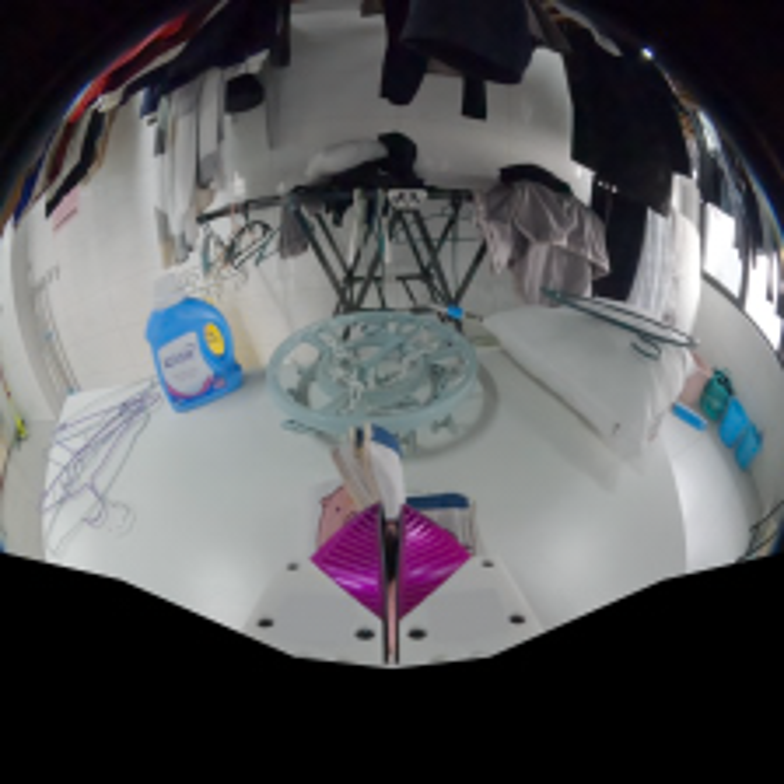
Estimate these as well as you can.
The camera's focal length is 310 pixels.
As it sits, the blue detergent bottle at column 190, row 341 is 212 mm tall.
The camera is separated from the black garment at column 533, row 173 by 887 mm.
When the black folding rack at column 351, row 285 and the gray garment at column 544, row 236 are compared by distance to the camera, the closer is the gray garment.
